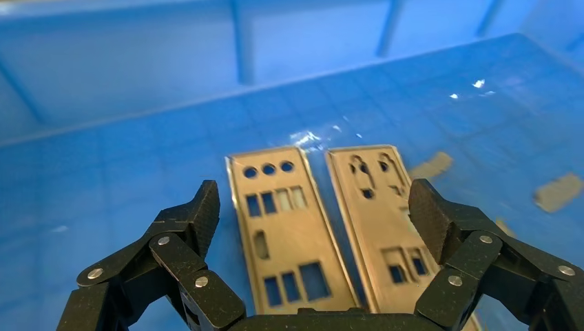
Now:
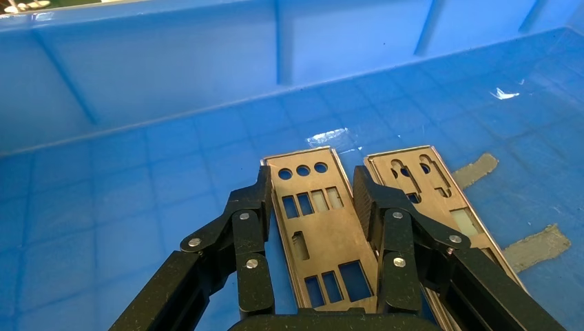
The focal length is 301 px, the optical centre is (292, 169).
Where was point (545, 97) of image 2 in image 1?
[498, 98]
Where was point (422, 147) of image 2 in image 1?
[383, 147]
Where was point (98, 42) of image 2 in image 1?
[39, 37]
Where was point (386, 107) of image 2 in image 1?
[347, 108]
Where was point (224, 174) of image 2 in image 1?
[180, 175]
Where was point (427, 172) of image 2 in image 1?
[385, 170]
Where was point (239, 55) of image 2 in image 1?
[195, 54]
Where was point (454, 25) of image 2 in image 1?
[414, 28]
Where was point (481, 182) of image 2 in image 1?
[435, 180]
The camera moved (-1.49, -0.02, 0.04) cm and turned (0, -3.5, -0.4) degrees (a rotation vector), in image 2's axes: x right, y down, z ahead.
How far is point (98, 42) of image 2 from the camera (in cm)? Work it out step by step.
In image 1: (39, 37)
Lens distortion: small
With the camera's turn undone = (39, 37) rotated by (0, 3.5, 0.4) degrees = (70, 42)
Disparity in x = 70 − 98 = -28 px
Pixels from centre = 70 − 292 = -222 px
Depth = (focal length × move right − pixels from centre × move ahead) ÷ disparity = (301 × (-1.49) − (-222) × 0.04) ÷ (-28) = (-448.49 − (-8.88)) ÷ (-28) = -439.61 ÷ (-28) = 15.7 cm
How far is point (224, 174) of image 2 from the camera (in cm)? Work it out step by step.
In image 1: (180, 175)
Lens distortion: small
With the camera's turn undone = (180, 175) rotated by (0, 3.5, 0.4) degrees = (200, 174)
Disparity in x = 200 − 224 = -24 px
Pixels from centre = 200 − 292 = -92 px
Depth = (focal length × move right − pixels from centre × move ahead) ÷ disparity = (301 × (-1.49) − (-92) × 0.04) ÷ (-24) = (-448.49 − (-3.68)) ÷ (-24) = -444.81 ÷ (-24) = 18.5 cm
